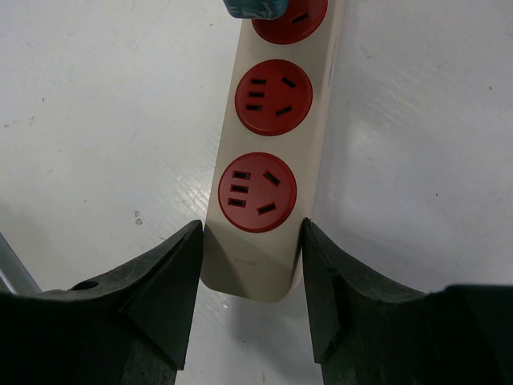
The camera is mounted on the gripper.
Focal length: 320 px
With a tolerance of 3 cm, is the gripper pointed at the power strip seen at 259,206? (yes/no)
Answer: Yes
